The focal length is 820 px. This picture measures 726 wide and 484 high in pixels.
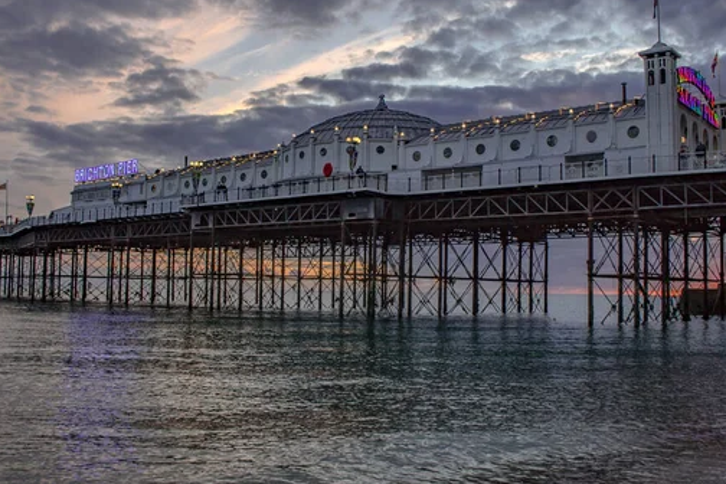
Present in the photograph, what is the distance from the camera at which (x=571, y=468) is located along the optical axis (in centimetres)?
1381

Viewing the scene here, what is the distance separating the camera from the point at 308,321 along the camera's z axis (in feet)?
210

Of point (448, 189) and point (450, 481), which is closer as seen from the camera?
point (450, 481)

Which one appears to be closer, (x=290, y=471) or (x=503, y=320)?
(x=290, y=471)

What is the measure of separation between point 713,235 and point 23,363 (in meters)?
56.2

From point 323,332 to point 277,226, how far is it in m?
21.6

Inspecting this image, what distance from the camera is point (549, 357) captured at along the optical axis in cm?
3415

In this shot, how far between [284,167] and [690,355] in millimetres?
50206

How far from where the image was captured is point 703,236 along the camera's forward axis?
64.2 m

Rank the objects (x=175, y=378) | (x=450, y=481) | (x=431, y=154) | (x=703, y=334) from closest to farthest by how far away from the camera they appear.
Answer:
(x=450, y=481) < (x=175, y=378) < (x=703, y=334) < (x=431, y=154)

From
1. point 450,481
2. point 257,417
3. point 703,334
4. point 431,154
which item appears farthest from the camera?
point 431,154

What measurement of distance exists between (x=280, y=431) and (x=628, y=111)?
153 feet

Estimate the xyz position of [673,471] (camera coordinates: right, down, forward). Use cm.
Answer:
(519, 384, 1361)

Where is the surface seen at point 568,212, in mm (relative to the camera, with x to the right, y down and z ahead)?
(13655, -1965, 54143)

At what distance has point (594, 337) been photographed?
47.7 m

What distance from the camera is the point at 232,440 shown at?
15.9 m

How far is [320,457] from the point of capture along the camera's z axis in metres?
14.4

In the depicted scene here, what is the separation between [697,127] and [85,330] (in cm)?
4392

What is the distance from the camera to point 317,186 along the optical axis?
65.5 metres

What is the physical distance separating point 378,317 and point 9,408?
5117 centimetres

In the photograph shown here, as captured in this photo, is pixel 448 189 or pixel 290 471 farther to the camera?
pixel 448 189

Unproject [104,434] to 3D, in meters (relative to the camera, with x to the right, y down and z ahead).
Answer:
(-5.05, 3.76, 16.07)

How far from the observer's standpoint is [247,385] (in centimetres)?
2386
